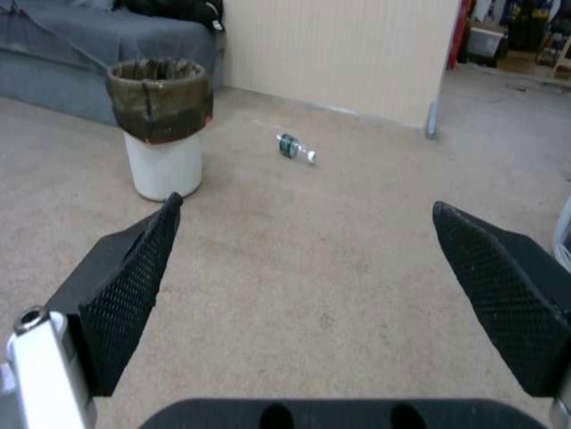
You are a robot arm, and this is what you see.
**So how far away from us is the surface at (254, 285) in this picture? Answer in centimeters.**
Looks like 62.0 cm.

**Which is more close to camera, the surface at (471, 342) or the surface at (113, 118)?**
The surface at (471, 342) is nearer the lens.

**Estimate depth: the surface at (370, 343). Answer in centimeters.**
Maybe 54.0 cm.

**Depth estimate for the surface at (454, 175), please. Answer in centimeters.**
The surface at (454, 175) sits about 113.5 cm away.

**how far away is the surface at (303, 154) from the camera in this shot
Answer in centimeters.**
That's 109.1 cm.

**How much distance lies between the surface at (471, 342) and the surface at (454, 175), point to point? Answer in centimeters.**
About 72.1 cm, straight-line.

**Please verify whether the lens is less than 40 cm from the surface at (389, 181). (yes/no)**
No

